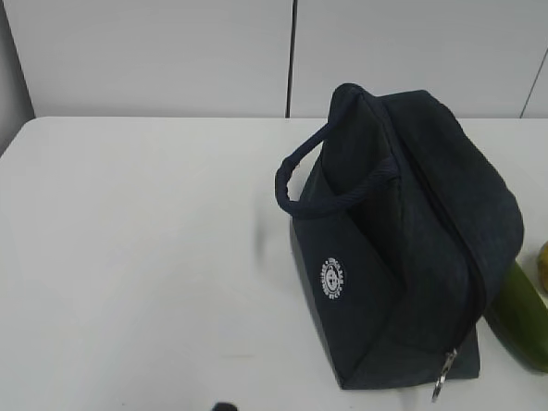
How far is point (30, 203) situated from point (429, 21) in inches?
23.23

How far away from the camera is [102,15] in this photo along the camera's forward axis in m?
0.62

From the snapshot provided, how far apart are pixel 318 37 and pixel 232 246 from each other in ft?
1.15

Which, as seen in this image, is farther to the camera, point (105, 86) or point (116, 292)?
point (105, 86)

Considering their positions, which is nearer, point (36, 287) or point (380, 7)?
point (36, 287)

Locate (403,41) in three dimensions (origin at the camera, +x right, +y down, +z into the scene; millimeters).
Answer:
(193, -245, 674)

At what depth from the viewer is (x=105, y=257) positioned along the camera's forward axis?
1.596 feet

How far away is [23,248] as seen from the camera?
0.49 m

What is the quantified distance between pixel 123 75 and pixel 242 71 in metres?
0.18

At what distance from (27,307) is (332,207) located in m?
0.30

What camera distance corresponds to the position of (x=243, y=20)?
637 millimetres

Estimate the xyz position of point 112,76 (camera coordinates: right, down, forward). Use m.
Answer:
(-0.242, -0.194, 0.683)

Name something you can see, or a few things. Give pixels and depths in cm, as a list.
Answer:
- bag (407, 242): 30.5 cm
- cucumber (529, 327): 41.1 cm

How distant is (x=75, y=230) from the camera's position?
518 millimetres

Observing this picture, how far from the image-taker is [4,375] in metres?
0.39

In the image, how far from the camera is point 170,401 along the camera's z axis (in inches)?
14.66

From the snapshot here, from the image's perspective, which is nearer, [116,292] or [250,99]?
[116,292]

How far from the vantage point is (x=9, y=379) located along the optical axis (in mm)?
383
